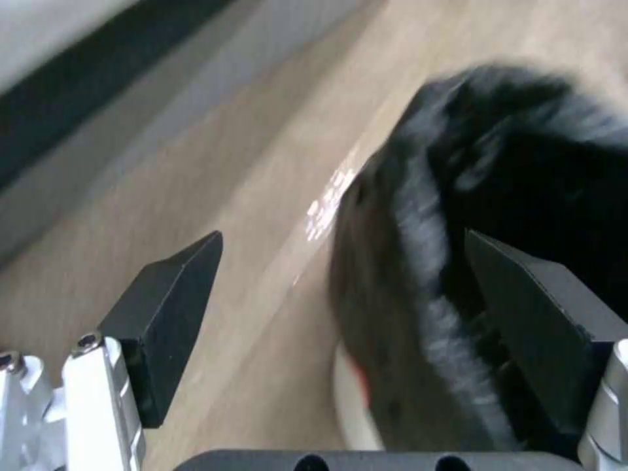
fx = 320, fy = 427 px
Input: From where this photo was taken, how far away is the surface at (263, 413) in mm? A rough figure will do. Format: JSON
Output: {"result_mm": 372}
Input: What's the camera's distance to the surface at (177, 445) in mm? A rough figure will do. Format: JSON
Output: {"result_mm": 345}
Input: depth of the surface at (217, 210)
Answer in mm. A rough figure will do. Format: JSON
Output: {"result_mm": 463}
